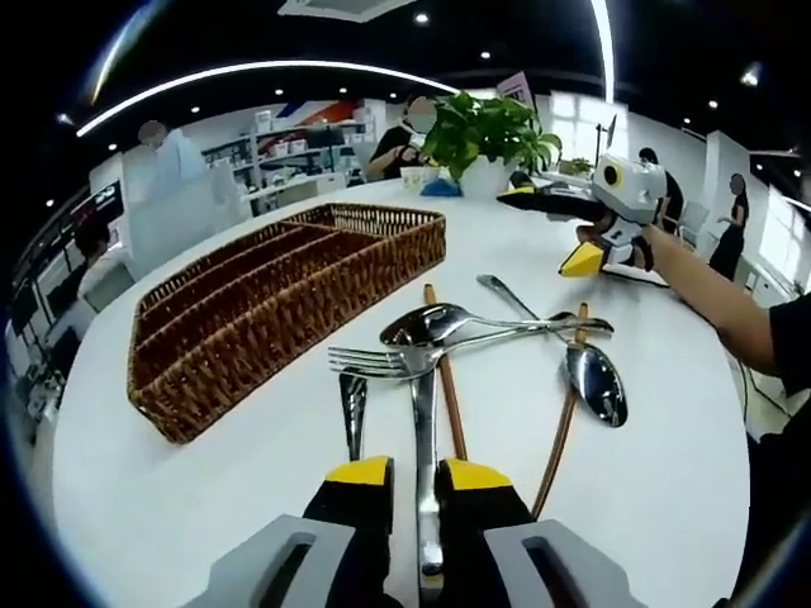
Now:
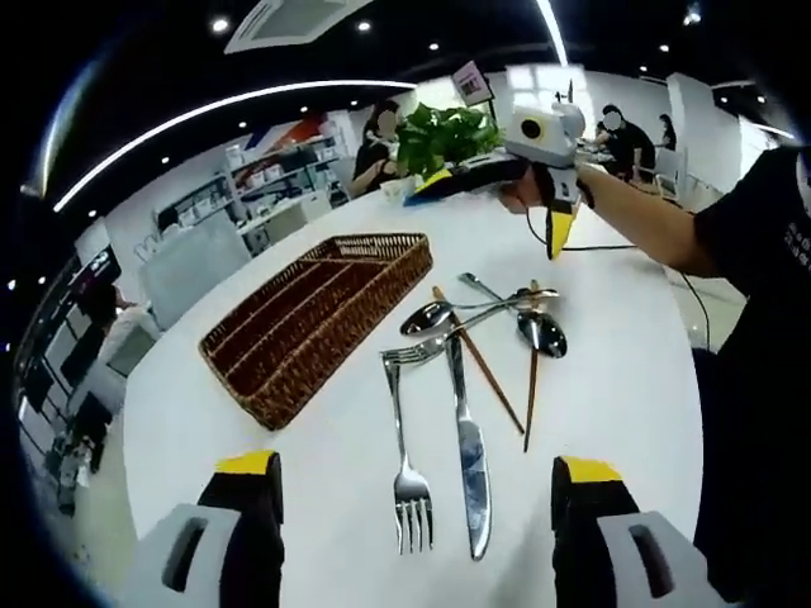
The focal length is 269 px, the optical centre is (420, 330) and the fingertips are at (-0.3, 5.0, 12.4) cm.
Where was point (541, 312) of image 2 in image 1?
[593, 348]
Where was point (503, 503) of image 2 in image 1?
out of view
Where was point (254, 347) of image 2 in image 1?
[178, 317]
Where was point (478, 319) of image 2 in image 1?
[499, 340]
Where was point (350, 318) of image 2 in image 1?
[308, 303]
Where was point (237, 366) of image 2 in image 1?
[153, 339]
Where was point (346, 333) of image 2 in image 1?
[297, 324]
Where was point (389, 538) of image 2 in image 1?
out of view
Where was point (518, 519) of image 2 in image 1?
out of view
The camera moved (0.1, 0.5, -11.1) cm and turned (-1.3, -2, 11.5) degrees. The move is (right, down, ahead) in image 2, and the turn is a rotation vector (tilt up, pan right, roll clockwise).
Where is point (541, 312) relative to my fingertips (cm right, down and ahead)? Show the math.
In image 1: (593, 348)
Lens distortion: too large to triangulate
Depth ≈ 26.7 cm
Right of the camera ≈ 12.9 cm
Down from the camera ≈ -2.0 cm
Offset = (right, down, depth) - fingertips = (12.9, -2.0, 26.7) - (-0.3, 5.0, 12.4) = (13.2, -7.0, 14.3) cm
Would closing now pinch that exact spot? no
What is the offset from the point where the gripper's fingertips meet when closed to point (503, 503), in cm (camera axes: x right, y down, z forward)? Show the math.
In image 1: out of view, so can't triangulate
Depth ≈ 14.7 cm
Right of the camera ≈ 5.6 cm
Down from the camera ≈ 11.6 cm
Offset = (right, down, depth) - fingertips = (5.6, 11.6, 14.7) - (-0.3, 5.0, 12.4) = (5.9, 6.6, 2.3) cm
Would closing now pinch that exact spot? no
